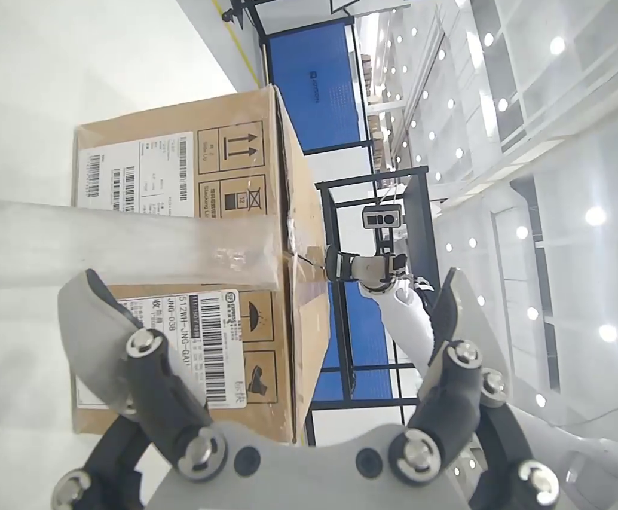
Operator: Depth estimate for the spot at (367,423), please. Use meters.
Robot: 3.153 m
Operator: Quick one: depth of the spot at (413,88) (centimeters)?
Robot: 506.4 cm
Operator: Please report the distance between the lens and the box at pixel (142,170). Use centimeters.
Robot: 20.3 cm
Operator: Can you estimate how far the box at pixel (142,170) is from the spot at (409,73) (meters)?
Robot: 6.042 m
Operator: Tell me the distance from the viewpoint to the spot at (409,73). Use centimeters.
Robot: 499.9 cm
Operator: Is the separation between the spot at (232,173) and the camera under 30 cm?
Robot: yes
